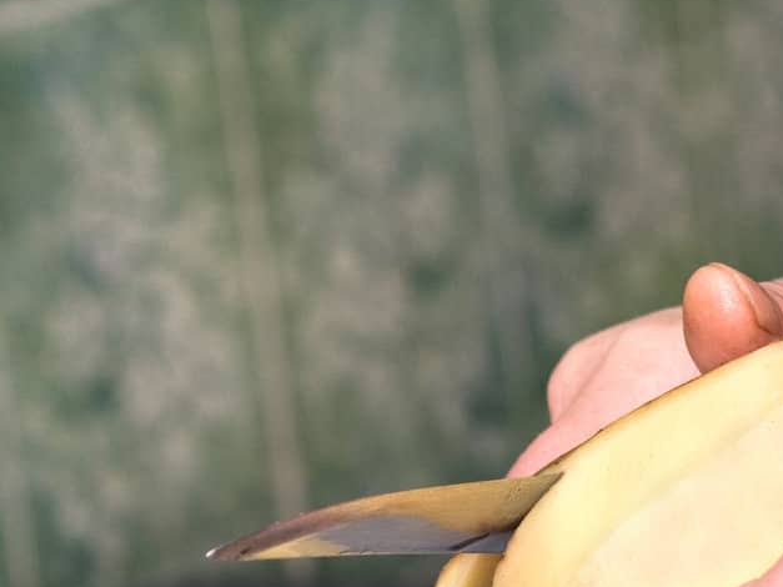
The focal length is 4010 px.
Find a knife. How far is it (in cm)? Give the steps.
Location: (403, 523)
Edge pixels: (209, 551), (548, 491)
Apparent size = √((548 − 209)² + (551 − 491)²) = 344 px
True size ≈ 6.5 cm
Depth = focal length × true size ÷ apparent size = 4010 × 6.5 ÷ 344 = 75.8 cm
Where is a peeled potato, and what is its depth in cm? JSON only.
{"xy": [702, 546], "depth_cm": 76.8}
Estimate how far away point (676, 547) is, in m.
0.770
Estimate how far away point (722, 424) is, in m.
0.768
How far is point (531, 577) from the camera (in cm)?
77.9
